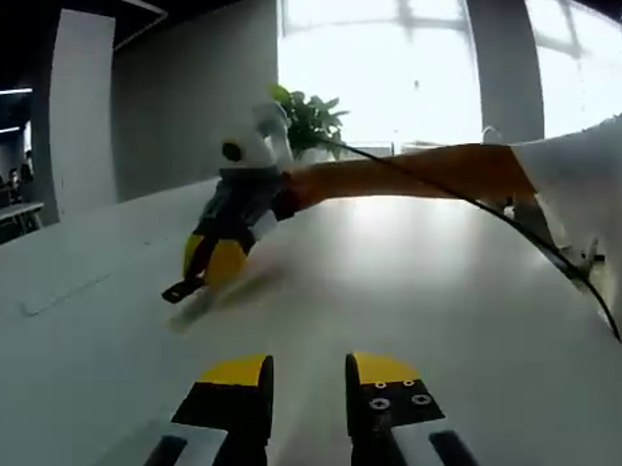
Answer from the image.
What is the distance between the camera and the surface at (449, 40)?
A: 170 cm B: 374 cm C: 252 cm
A
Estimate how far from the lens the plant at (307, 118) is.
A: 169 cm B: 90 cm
B
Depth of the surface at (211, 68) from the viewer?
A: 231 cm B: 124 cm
A
